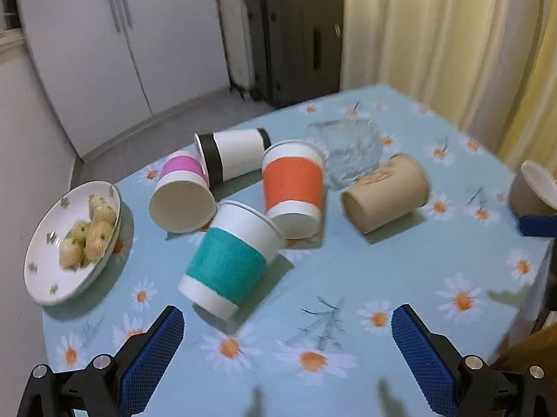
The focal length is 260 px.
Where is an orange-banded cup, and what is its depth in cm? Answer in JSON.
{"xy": [294, 189], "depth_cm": 25.2}
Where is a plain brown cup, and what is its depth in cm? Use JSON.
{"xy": [387, 199], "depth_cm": 25.1}
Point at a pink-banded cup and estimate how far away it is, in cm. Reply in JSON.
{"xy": [181, 199], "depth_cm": 26.1}
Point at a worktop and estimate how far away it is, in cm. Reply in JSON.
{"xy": [330, 291], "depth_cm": 25.0}
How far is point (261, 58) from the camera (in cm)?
103.8
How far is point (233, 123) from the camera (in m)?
1.19
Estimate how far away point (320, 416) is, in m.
0.18
